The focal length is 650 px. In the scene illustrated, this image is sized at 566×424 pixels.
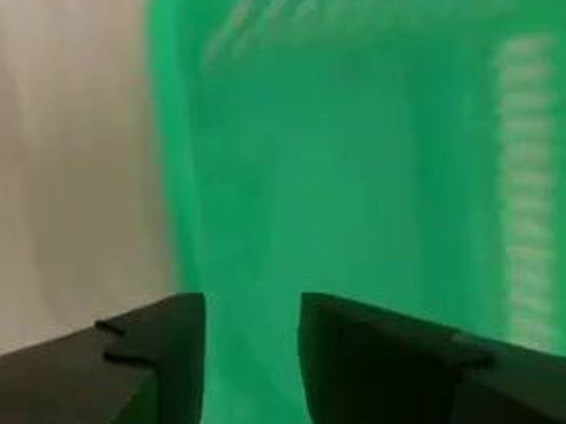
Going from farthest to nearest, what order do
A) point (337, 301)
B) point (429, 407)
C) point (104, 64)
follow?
point (104, 64)
point (337, 301)
point (429, 407)

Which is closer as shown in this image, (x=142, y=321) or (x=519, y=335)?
(x=142, y=321)

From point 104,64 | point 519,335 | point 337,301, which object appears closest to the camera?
point 337,301

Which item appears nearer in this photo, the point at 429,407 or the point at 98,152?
the point at 429,407

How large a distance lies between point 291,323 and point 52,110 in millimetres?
83

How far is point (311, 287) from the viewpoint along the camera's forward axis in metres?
0.175

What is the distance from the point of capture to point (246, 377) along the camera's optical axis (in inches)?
6.77

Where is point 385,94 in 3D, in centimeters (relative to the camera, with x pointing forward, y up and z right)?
(17.4, 3.1, 2.6)

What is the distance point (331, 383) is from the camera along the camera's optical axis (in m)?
0.089

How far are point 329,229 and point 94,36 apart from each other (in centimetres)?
7.8

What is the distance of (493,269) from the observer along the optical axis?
0.193m

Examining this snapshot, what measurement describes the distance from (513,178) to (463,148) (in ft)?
0.055

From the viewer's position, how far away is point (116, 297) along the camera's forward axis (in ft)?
0.516

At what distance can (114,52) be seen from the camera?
148mm

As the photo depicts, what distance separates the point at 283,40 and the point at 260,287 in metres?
0.063

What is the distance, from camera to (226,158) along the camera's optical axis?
162mm

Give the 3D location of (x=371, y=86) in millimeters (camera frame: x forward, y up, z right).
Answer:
(172, 33, 22)

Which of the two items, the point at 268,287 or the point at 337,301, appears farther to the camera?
the point at 268,287

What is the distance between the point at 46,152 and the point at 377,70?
8.7 centimetres

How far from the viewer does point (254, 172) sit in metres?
0.165

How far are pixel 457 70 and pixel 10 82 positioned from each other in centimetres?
11.5

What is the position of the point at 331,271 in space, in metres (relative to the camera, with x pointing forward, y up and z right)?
(0.176, -0.016, 0.012)

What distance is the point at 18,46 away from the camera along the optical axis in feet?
0.461
